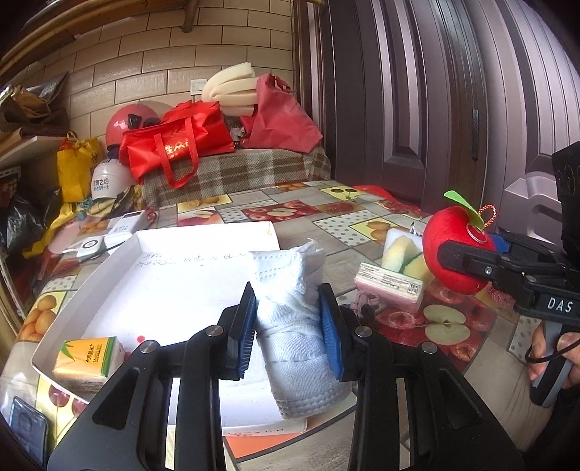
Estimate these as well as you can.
<question>the shallow white box seen at x=203, y=232 further than 14 centimetres from cam</question>
<answer>yes</answer>
<question>Locate a dark door with one point.</question>
<answer>x=417, y=91</answer>
<question>I need to know which is nearer the camera, the spot at x=400, y=292 or the spot at x=388, y=268.</question>
<answer>the spot at x=400, y=292</answer>
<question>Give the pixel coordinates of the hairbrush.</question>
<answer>not in view</answer>
<question>Measure the straight-line distance from the spot at x=394, y=190 to the spot at x=161, y=316. Report lengths in cm. A rough figure will do. Don't use digits.</question>
<answer>ninety-three centimetres</answer>
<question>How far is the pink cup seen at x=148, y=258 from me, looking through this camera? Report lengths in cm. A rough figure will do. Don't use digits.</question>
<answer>pink cup not visible</answer>
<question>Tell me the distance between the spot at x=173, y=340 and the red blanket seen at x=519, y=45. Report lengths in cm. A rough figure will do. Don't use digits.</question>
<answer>red blanket not visible</answer>
